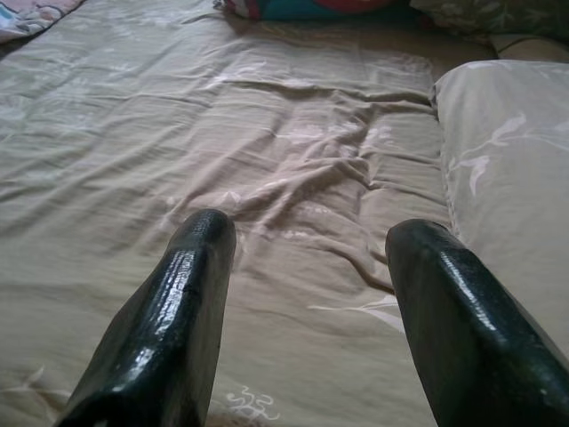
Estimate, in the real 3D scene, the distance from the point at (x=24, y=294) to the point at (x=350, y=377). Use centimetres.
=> 35.4 centimetres
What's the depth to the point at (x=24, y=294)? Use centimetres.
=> 38.4 centimetres
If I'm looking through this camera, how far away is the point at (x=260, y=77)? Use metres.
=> 0.703 metres
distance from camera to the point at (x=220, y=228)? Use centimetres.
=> 9.2 centimetres
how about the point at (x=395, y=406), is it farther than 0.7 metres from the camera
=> no
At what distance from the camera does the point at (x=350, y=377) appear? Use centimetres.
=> 34.0 centimetres
